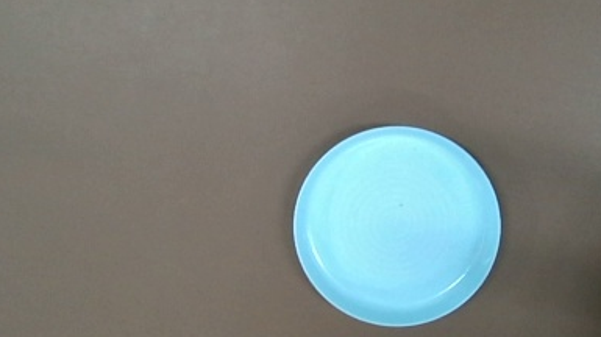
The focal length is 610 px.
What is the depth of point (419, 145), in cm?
54.3
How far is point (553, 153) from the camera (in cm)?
54.3
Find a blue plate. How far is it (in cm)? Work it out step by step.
Position in the image: (397, 208)
Edges: (294, 226), (500, 226)
Size in pixels = 500 - 294 = 206 px
Real size ≈ 18.6 cm
Depth = focal length * real size / size in pixels = 610 * 18.6 / 206 = 55.1 cm
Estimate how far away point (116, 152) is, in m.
0.580
